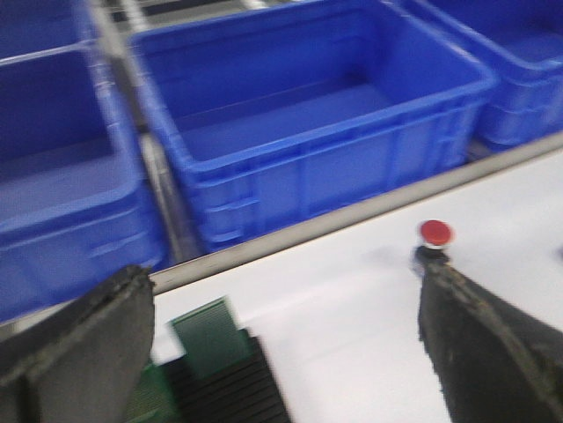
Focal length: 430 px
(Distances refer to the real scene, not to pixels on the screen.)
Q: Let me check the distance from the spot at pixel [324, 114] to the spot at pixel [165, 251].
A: 36.4 centimetres.
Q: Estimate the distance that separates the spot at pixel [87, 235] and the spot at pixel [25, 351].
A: 42.5 centimetres.
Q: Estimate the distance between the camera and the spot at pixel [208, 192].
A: 49.1 centimetres.
